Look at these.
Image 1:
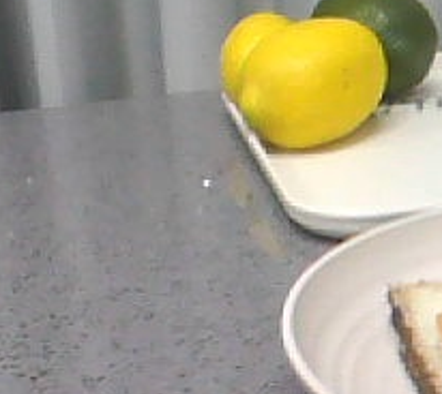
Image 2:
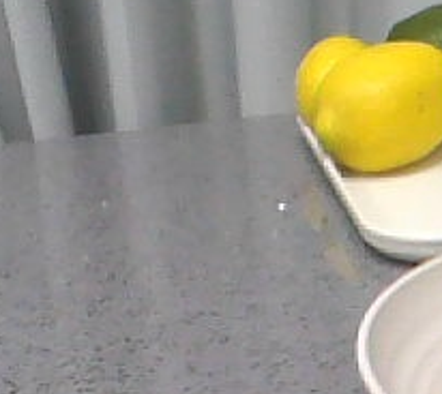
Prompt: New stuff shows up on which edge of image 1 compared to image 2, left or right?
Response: right

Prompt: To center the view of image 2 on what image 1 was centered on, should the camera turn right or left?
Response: right

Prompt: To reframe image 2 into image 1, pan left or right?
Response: right

